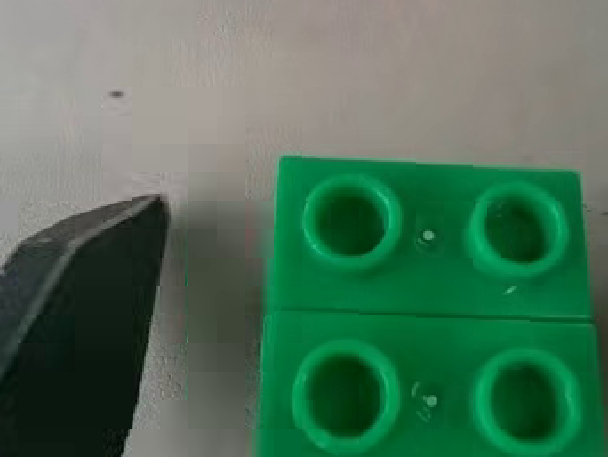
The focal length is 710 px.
Query: Distance of the surface at (466, 112) from the lens?
Result: ~0.110 metres
Query: For the log: distance between the surface at (466, 112) and the surface at (82, 196)?
Result: ~0.060 metres
Query: What's the depth to the surface at (418, 276)?
Result: ~0.084 metres
Query: Estimate how far from the lens the surface at (82, 196) is.
Result: ~0.107 metres
Query: Which is at less depth: the surface at (489, 292) or the surface at (392, 38)?
Result: The surface at (489, 292)
